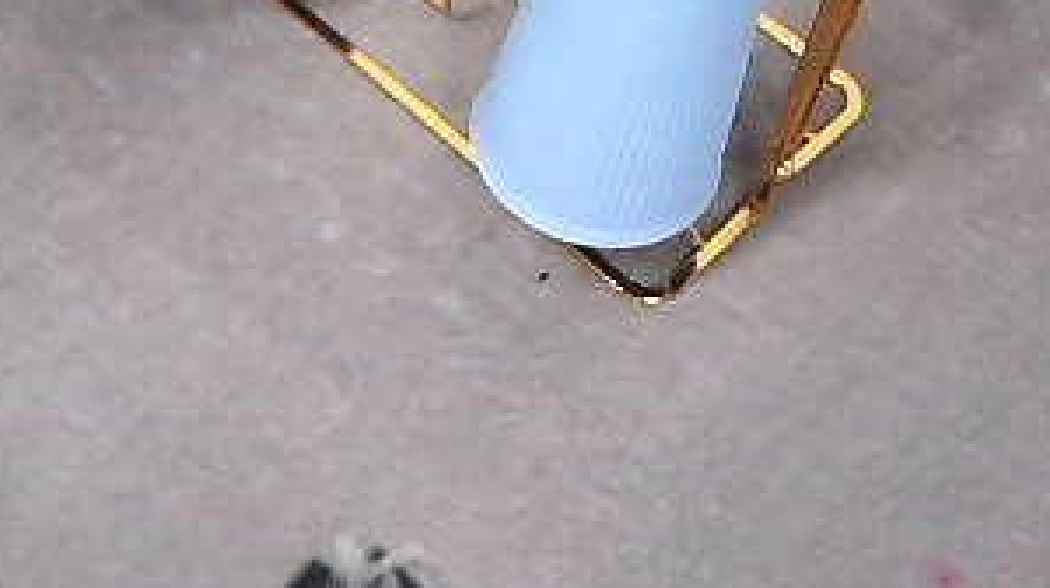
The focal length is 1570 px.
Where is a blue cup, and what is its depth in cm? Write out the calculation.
Pixel: (607, 103)
Edge pixels: (518, 13), (742, 68)
Apparent size = √((742 − 518)² + (68 − 13)²) = 231 px
Actual size ≈ 6.6 cm
Depth = focal length × actual size ÷ apparent size = 1570 × 6.6 ÷ 231 = 44.9 cm
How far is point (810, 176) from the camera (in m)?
0.557
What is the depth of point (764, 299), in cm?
53.3
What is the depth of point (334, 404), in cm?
50.9
